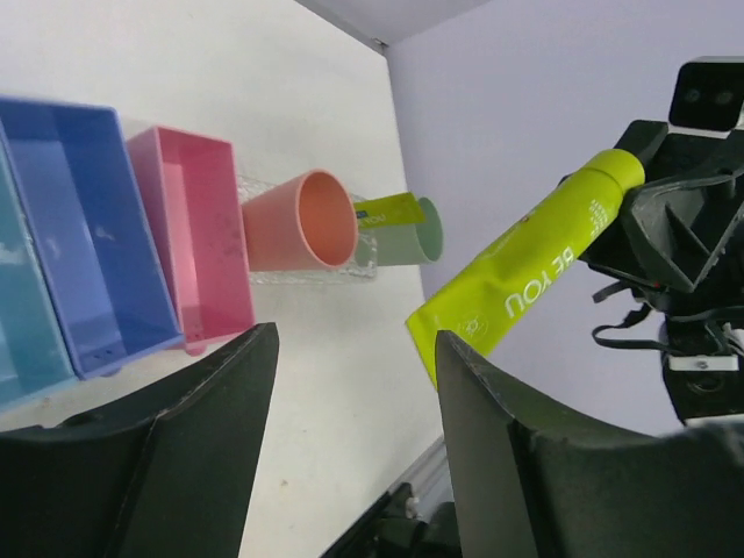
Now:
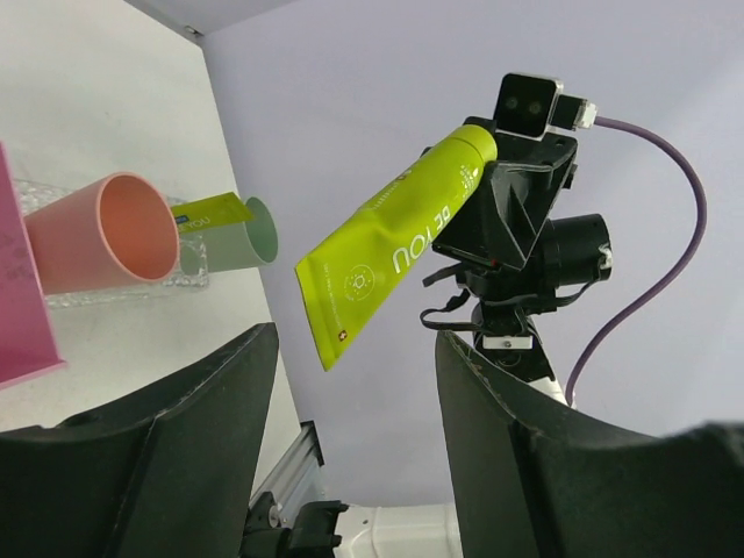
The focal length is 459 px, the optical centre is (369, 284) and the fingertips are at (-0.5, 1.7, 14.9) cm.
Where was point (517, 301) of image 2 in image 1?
[707, 316]
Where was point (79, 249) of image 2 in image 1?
[279, 234]
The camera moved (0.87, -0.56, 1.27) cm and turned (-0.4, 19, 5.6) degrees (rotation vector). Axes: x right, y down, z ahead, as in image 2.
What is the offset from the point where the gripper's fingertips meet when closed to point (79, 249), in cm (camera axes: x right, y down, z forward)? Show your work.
Same point in image 1: (279, 234)
Lens distortion: small, but the point shifts too little to triangulate reliably
Depth by eye ~ 31.9 cm
Right of the camera ~ -20.4 cm
Down from the camera ~ -2.5 cm
Offset = (right, down, depth) - fingertips = (-20.4, -2.5, 31.9) - (-0.5, 1.7, 14.9) = (-19.9, -4.2, 17.0) cm
If I closed now, would that point be between the fingertips? no
